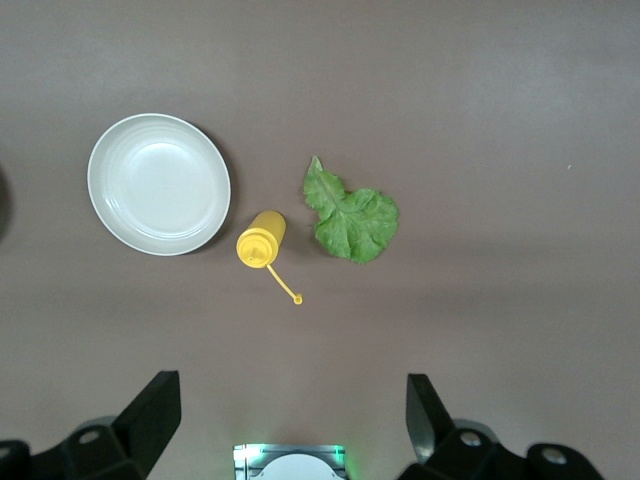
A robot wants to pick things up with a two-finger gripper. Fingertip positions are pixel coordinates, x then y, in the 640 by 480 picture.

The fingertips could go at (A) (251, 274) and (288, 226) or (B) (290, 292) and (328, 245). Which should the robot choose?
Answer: A

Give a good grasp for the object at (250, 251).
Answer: [[222, 233], [296, 254]]

